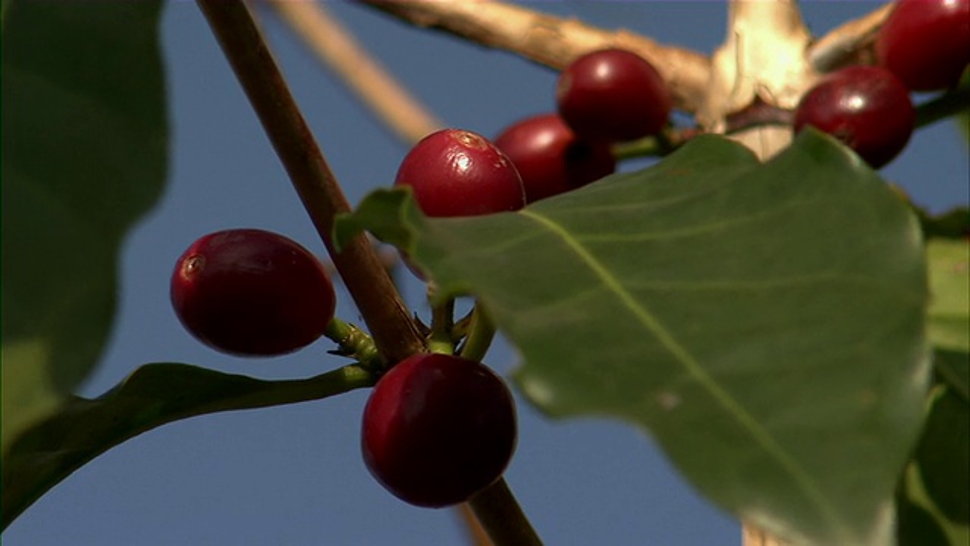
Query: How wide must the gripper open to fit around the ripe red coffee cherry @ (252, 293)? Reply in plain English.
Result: The true width of the ripe red coffee cherry @ (252, 293) is 1.2 centimetres.
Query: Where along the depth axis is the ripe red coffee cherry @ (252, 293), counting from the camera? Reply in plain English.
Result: The range from the camera to the ripe red coffee cherry @ (252, 293) is 20.6 centimetres.
